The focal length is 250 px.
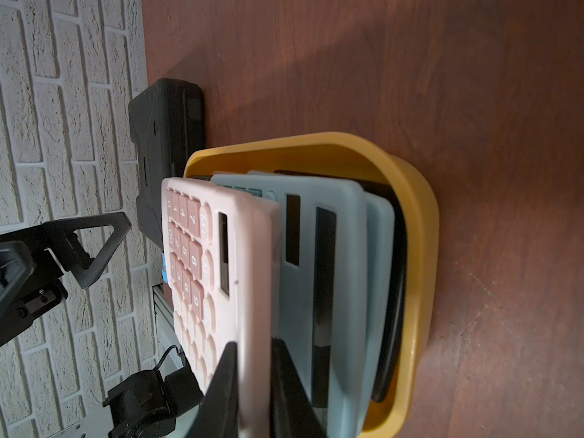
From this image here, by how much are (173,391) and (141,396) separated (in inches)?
2.01

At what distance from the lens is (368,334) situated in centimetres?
11.8

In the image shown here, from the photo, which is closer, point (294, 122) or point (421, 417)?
point (421, 417)

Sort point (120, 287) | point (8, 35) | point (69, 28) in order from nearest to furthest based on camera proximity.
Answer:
point (8, 35) → point (69, 28) → point (120, 287)

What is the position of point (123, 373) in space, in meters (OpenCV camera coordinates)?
(-0.453, 0.388, 0.616)

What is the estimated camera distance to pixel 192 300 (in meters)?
0.14

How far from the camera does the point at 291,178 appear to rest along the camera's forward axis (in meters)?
0.13

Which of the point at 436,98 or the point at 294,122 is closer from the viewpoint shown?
the point at 436,98

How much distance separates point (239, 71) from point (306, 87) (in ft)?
0.35

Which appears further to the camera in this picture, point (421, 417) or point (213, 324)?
point (421, 417)

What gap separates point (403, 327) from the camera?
4.78 inches

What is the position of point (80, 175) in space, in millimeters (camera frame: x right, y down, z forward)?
(-470, -90, 488)

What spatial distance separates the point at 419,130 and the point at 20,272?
0.858 ft

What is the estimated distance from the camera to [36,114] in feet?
1.39

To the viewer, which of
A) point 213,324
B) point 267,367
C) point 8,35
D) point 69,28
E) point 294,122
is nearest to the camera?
point 267,367

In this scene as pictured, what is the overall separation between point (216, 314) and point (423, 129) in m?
0.15

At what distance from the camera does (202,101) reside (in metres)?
0.33

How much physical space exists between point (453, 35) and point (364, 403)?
184 mm

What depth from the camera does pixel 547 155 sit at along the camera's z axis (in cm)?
13.4

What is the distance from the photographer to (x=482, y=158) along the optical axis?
149mm

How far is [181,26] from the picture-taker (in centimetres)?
36.0

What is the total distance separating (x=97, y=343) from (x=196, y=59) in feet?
2.13

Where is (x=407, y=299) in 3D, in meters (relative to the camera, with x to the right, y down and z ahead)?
(0.049, 0.033, 0.118)
